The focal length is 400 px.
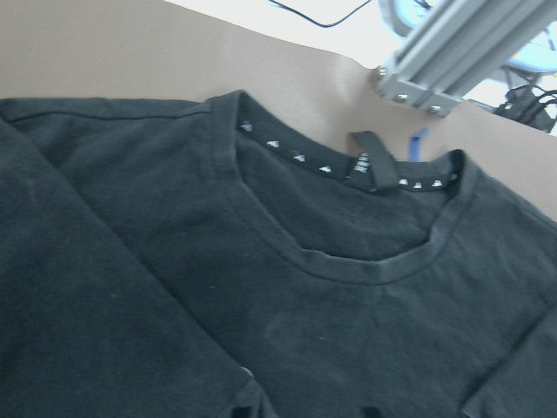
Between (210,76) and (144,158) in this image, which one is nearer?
(144,158)

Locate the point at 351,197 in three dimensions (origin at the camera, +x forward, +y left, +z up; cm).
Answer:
(28.0, -5.0, 1.0)

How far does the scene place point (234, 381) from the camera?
208 mm

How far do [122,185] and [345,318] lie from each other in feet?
0.50

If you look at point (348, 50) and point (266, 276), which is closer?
point (266, 276)

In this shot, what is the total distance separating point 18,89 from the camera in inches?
9.09

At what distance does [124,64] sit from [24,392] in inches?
7.63

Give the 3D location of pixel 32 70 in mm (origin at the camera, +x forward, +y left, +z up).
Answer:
(238, 146, 84)

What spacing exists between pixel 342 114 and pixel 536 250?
7.38 inches

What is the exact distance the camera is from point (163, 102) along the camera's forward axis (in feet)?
0.84

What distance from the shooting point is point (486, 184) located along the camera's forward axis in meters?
0.32

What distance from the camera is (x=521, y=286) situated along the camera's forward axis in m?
0.30

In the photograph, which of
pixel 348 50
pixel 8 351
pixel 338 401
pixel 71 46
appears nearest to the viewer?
pixel 8 351

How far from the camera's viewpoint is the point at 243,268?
0.23 m

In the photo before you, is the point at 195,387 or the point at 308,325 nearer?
the point at 195,387

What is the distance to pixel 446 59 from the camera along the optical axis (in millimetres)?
289

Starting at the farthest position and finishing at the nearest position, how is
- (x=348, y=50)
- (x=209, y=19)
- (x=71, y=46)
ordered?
(x=348, y=50)
(x=209, y=19)
(x=71, y=46)

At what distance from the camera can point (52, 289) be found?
0.20m

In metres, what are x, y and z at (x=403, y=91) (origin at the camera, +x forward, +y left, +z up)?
(0.319, -0.098, 0.095)

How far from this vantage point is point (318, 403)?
22.1 cm

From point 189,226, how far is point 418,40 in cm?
20.5

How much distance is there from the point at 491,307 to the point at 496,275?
2.6 cm

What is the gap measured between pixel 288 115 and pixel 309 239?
3.71 inches
